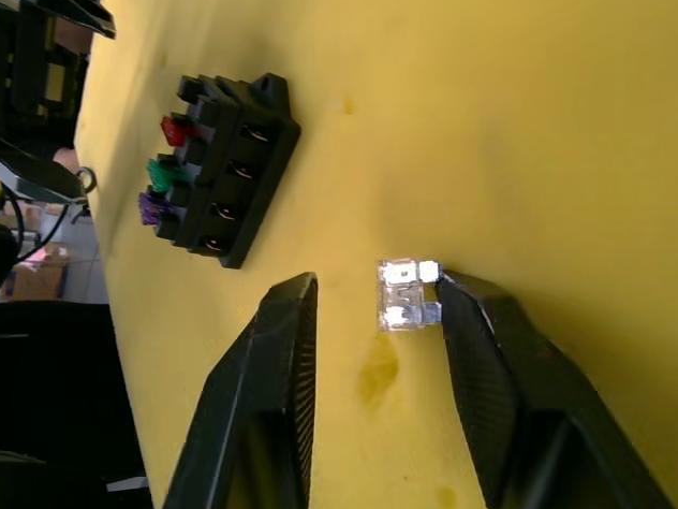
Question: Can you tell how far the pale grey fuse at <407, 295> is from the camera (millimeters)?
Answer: Maybe 99 millimeters.

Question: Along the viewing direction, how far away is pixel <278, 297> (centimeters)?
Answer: Looks like 8.3 centimeters.

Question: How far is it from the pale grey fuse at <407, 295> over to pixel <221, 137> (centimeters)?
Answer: approx 9.4 centimeters

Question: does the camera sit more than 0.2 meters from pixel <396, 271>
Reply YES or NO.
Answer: NO

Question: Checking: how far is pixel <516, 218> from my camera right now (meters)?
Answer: 0.091 meters.

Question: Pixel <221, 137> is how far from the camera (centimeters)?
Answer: The camera is 15.2 centimeters from pixel <221, 137>.

